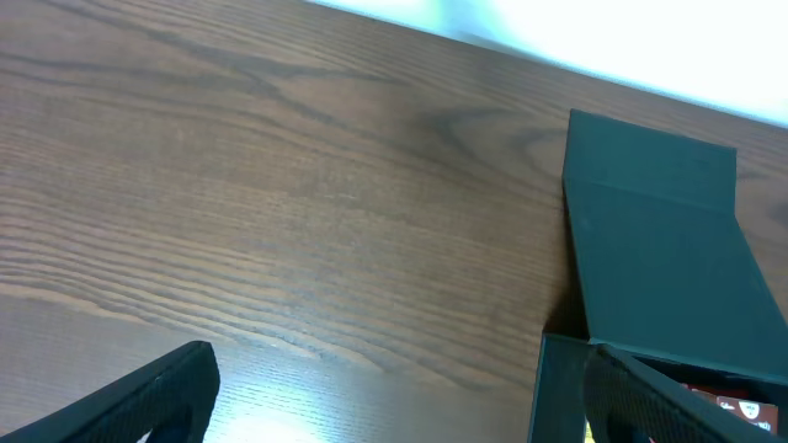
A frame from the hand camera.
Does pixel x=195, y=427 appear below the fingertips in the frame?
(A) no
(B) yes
B
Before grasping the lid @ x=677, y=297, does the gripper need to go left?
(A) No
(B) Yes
A
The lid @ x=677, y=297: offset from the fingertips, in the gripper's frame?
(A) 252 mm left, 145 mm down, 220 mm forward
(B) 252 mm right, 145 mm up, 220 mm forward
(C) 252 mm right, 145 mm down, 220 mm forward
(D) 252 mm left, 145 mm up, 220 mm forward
C
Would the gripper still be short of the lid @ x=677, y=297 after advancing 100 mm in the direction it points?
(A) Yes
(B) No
A
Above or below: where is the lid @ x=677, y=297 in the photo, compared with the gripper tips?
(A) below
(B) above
B
